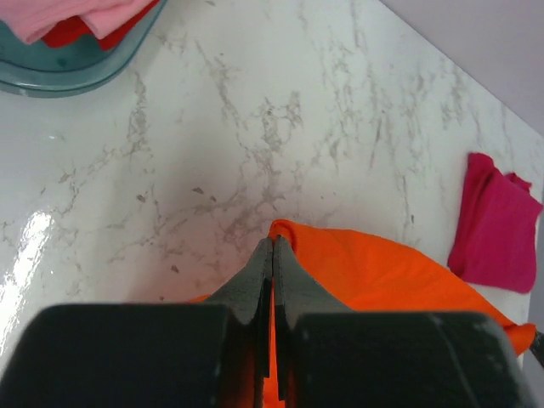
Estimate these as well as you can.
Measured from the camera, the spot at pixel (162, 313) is 0.034 metres away.
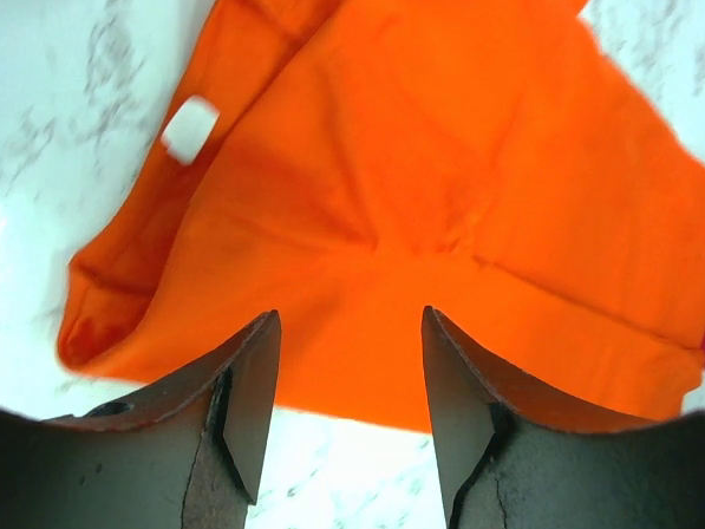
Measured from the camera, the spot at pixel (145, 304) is 0.216 metres away.
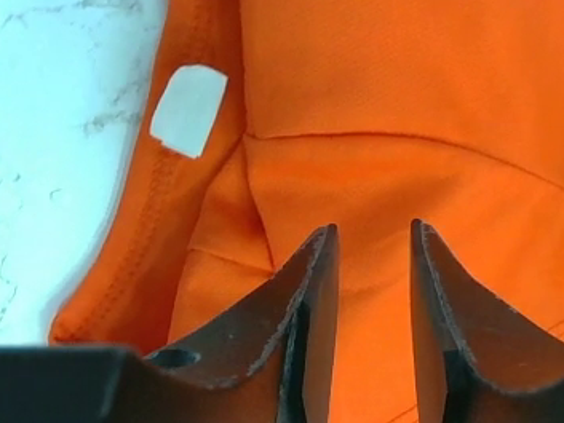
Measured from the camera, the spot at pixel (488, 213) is 0.227 metres away.
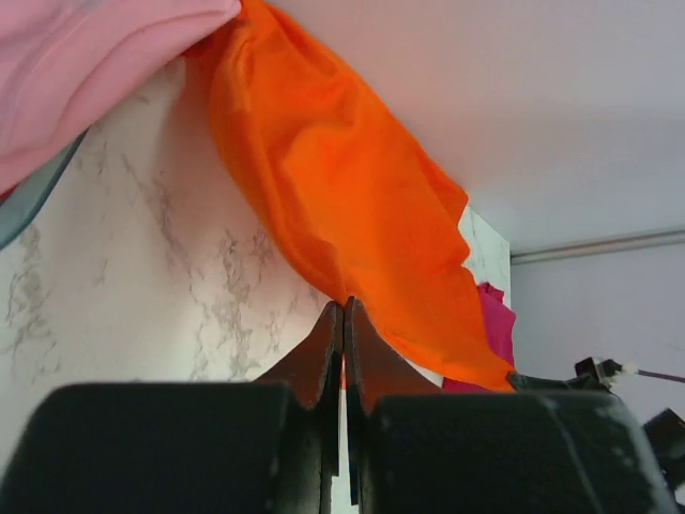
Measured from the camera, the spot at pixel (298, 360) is 0.092 metres away.
